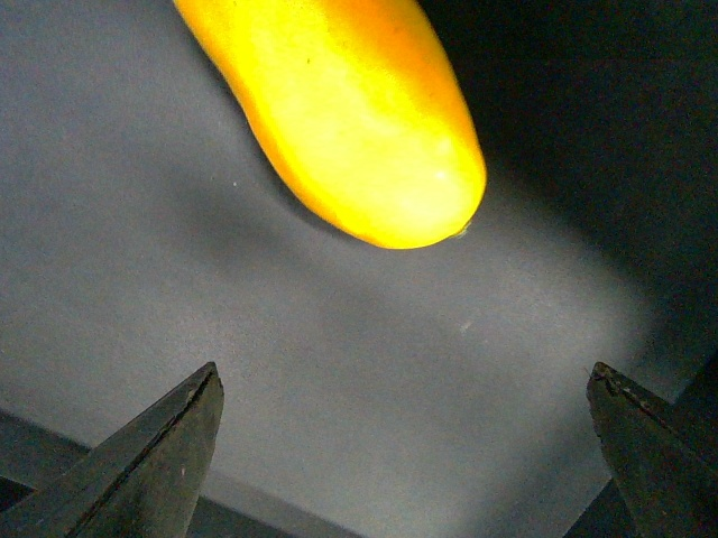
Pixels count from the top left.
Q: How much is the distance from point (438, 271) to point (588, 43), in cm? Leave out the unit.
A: 10
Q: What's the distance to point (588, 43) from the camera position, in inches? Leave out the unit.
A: 6
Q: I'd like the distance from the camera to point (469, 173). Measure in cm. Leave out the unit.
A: 12
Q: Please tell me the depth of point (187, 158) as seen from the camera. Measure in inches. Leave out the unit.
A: 6
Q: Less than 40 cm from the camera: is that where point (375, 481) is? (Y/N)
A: Y.
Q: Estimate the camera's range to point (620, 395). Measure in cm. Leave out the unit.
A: 9
